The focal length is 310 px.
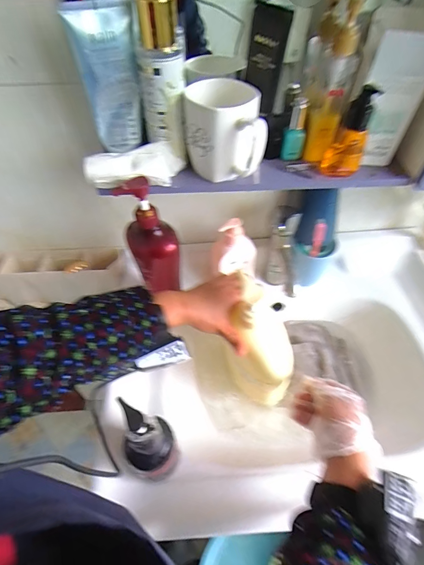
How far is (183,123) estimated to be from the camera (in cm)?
40.9

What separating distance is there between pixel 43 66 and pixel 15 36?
3.9cm

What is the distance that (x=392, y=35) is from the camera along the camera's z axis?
0.34 meters

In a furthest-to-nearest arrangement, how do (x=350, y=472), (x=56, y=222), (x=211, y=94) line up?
(x=56, y=222) > (x=211, y=94) > (x=350, y=472)

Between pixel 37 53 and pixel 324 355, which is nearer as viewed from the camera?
pixel 37 53

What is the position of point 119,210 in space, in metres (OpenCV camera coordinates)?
(-0.175, -0.136, 0.588)

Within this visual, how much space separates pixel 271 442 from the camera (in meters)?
0.54

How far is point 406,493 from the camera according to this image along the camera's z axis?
28.1 cm

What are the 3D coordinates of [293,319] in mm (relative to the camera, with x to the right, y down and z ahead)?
(176, 79, 673)

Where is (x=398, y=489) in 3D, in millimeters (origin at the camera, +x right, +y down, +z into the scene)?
(170, 189, 284)

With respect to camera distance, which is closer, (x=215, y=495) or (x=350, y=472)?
(x=350, y=472)

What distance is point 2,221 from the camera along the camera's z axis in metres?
0.59

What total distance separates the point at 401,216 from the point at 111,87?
0.58 metres

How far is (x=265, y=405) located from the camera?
1.886 feet

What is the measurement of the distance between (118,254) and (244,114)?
39.5cm

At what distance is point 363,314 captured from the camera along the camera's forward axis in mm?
636

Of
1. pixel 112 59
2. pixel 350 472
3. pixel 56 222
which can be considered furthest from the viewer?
pixel 56 222

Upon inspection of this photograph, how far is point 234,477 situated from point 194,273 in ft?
1.22

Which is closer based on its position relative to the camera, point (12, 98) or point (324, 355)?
point (12, 98)

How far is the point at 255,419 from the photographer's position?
1.850ft

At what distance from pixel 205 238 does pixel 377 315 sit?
14.83 inches

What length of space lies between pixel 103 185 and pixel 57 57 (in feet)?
0.50

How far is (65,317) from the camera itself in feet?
1.14
